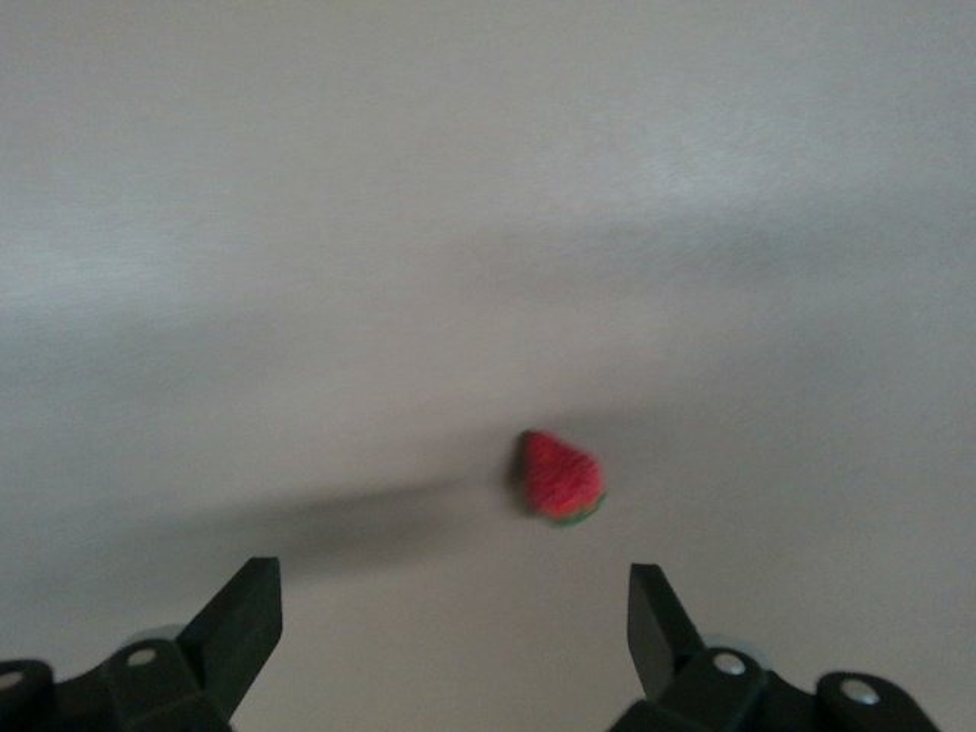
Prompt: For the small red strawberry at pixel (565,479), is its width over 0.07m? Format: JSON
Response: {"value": false}

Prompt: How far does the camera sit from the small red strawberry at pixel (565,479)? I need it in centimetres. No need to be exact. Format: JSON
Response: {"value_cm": 23}

